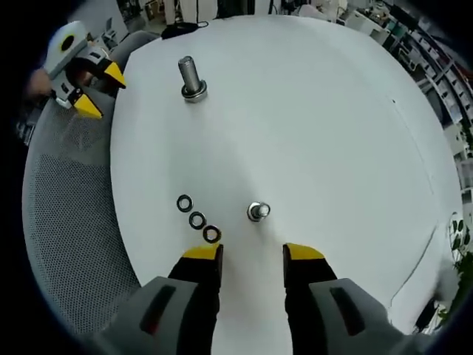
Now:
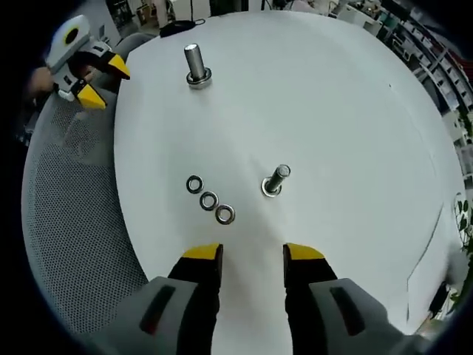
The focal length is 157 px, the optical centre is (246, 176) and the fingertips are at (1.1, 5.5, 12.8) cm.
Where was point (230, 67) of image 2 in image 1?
[227, 78]
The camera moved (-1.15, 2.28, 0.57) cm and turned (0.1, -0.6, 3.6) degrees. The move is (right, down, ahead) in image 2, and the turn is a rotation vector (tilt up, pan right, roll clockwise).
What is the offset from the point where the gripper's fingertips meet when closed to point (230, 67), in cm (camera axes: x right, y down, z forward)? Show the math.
Match in image 1: (227, 78)
Lens distortion: too large to triangulate
Depth ≈ 20.3 cm
Right of the camera ≈ -2.6 cm
Down from the camera ≈ -17.2 cm
From the fingertips = (right, down, depth) - fingertips = (-2.6, -17.2, 20.3) - (1.1, 5.5, 12.8) = (-3.7, -22.7, 7.5) cm
Between the fingers? no
